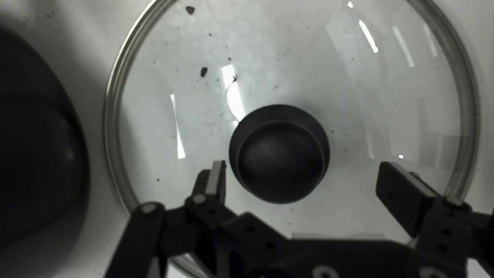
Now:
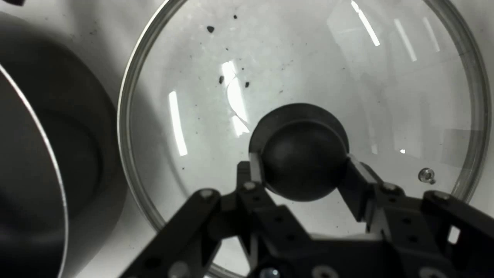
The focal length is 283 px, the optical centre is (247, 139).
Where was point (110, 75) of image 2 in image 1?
[72, 66]
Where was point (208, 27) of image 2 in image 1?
[187, 8]
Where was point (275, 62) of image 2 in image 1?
[269, 51]
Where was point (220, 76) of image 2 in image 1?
[203, 68]
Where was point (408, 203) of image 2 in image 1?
on the gripper
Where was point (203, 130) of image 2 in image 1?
[181, 133]
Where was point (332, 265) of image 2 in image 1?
on the gripper
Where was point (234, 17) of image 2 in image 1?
out of view
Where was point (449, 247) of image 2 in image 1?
on the gripper
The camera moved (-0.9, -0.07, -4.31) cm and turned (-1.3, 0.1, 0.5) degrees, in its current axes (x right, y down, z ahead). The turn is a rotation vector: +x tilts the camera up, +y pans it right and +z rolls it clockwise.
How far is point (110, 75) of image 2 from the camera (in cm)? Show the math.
In image 1: (72, 66)
Lens distortion: small
With the camera's turn undone = (72, 66) rotated by (1.3, -0.1, -0.5) degrees = (70, 61)
Disparity in x = 70 - 110 = -40 px
Pixels from centre = 70 - 247 = -177 px
Depth = (focal length × move right - pixels from centre × move ahead) / disparity = (283 × (-0.9) - (-177) × (-4.31)) / (-40) = (-254.7 - 762.87) / (-40) = -1017.57 / (-40) = 25.4 cm
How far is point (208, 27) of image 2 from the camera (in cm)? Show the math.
In image 1: (187, 8)
Lens distortion: small
With the camera's turn undone = (187, 8) rotated by (1.3, -0.1, -0.5) degrees = (185, 1)
Disparity in y = 1 - 27 = -26 px
Pixels from centre = 1 - 139 = -138 px
Depth = (focal length × move down - pixels from centre × move ahead) / disparity = (283 × (-0.07) - (-138) × (-4.31)) / (-26) = (-19.81 - 594.78) / (-26) = -614.59 / (-26) = 23.6 cm
